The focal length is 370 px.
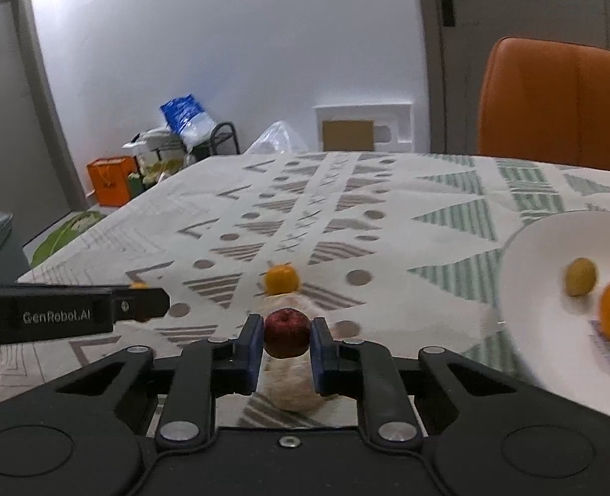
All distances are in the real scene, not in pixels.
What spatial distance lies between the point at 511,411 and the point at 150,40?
2.280 m

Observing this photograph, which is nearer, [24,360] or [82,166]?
[24,360]

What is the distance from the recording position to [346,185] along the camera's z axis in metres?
0.403

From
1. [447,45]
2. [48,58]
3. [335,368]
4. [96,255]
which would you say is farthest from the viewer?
[48,58]

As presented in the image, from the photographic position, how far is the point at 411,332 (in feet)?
0.712

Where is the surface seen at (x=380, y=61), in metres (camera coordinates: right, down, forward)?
(0.336, -0.810, 1.462)

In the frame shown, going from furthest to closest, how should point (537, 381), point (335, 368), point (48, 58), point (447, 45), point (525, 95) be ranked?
point (48, 58), point (447, 45), point (525, 95), point (537, 381), point (335, 368)

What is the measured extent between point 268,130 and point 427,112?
0.733 meters

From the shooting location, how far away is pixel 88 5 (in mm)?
1710

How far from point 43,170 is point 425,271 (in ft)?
9.206

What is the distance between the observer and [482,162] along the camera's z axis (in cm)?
41.7

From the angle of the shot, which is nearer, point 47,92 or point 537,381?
point 537,381

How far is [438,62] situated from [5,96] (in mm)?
2622

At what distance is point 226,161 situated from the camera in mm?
552

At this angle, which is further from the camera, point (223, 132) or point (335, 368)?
point (223, 132)

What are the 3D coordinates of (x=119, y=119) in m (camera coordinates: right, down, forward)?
(-1.221, -0.843, 2.131)

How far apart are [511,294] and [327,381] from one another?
0.476 feet

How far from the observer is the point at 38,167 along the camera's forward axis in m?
2.117

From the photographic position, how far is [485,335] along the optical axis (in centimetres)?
20.1

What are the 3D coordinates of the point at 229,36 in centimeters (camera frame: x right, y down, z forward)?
(-36.8, -105.6, 161.7)

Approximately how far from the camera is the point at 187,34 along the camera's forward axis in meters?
1.674

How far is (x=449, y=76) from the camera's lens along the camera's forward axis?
4.539ft

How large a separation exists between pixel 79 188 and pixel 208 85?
1.369m
